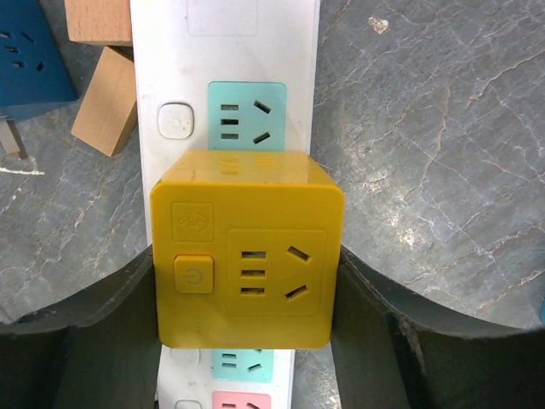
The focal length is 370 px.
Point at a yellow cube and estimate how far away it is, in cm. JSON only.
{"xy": [247, 206], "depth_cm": 10.8}
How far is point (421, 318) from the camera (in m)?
0.073
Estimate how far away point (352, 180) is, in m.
0.196
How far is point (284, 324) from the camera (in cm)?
12.1
